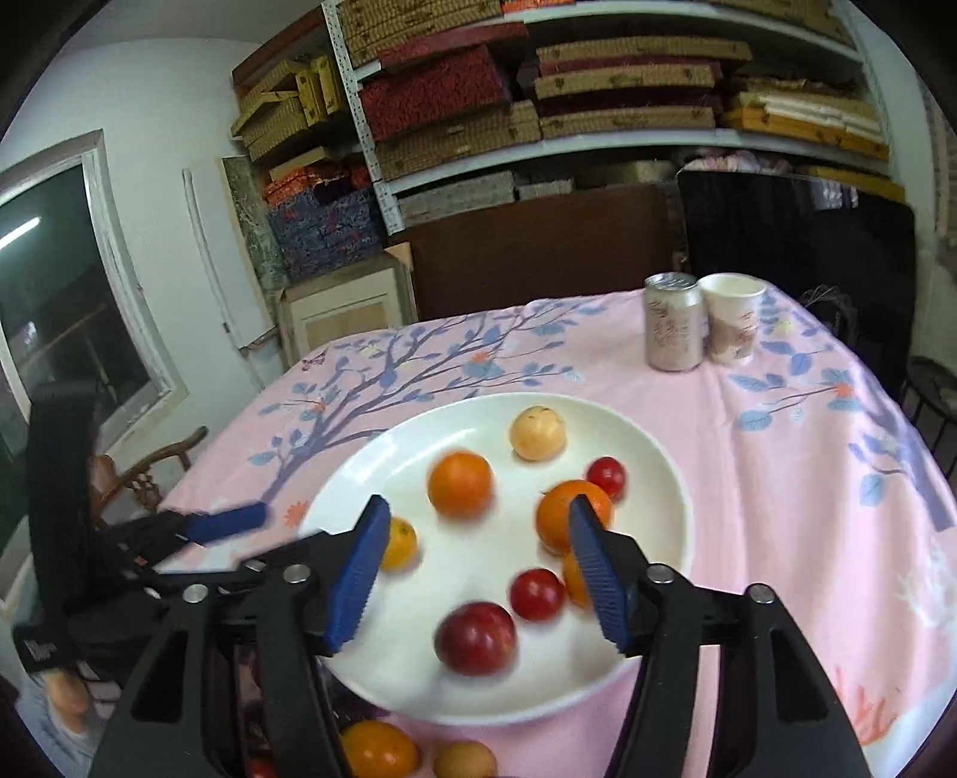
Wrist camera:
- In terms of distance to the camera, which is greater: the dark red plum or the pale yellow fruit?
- The pale yellow fruit.
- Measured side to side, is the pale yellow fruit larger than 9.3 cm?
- No.
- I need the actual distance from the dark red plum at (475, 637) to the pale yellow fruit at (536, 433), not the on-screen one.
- 16 cm.
